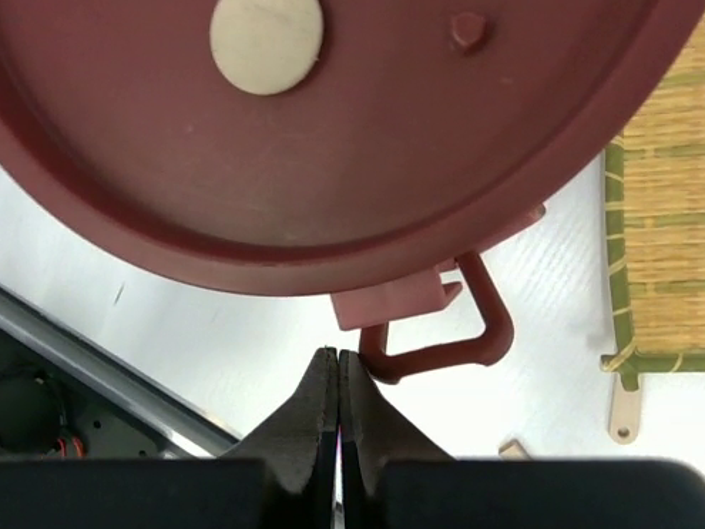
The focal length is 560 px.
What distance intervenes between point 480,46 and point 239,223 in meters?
0.052

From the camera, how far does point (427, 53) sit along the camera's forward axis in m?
0.095

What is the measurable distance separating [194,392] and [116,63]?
30.0cm

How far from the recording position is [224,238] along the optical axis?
0.107 m

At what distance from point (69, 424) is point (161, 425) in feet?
0.245

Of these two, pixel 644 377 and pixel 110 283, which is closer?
pixel 644 377

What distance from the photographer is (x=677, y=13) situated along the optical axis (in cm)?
8.0

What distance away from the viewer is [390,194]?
0.099 metres

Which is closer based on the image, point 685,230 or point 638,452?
point 685,230

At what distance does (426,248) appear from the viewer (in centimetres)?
9.3

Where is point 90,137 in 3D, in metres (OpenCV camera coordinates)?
(-0.052, -0.025, 0.110)

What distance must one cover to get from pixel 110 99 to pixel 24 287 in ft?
1.141

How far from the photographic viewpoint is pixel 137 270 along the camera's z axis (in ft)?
1.219

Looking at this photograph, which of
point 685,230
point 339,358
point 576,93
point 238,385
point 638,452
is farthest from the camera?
point 238,385

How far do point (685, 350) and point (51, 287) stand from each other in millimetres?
400

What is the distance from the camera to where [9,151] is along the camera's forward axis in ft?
0.346

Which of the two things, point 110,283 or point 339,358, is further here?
point 110,283

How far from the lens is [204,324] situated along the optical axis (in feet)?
1.195

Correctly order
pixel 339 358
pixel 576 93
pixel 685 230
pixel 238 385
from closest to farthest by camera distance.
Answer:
1. pixel 576 93
2. pixel 339 358
3. pixel 685 230
4. pixel 238 385

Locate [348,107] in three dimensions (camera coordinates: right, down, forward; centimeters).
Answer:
(-0.1, -2.7, 9.9)

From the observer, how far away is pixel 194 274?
102mm

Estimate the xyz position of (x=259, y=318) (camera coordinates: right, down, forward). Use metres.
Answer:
(-0.059, 0.035, 0.354)

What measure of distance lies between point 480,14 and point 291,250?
0.051 m
